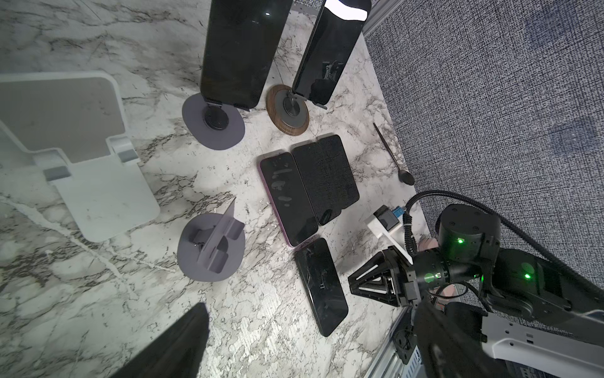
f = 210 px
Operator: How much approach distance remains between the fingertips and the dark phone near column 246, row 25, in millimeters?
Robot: The gripper's remaining advance to be level with the dark phone near column 246, row 25 is 200 millimeters.
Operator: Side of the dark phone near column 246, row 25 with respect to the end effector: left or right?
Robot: Relative to my fingers, the dark phone near column 246, row 25 is on my left.
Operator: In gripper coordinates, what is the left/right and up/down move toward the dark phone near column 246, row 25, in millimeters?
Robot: To center the dark phone near column 246, row 25 on the tool axis, the gripper moves 62 millimeters to the left and 134 millimeters up.
